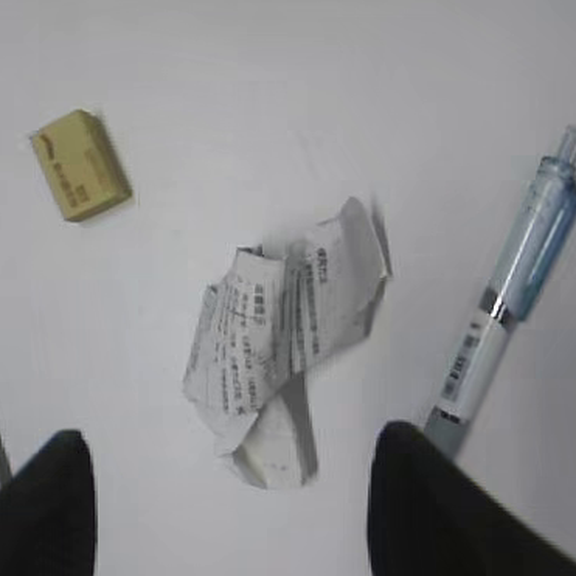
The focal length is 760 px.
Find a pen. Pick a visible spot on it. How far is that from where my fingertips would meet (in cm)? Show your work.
Where the fingertips would meet: pixel (232, 485), depth: about 12.1 cm
Pen: pixel (553, 199), depth: about 22.2 cm
Ahead = object depth - fingertip depth = 22.2 - 12.1 = 10.1 cm
Right of the fingertips: about 9.2 cm
Down from the fingertips: about -6.2 cm
Straight-line distance = sqrt(ahead^2 + right^2 + down^2) = sqrt(10.1^2 + 9.2^2 + (-6.2)^2) = 15.0 cm
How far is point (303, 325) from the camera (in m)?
0.23
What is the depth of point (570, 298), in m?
0.23
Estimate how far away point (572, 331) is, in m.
0.23
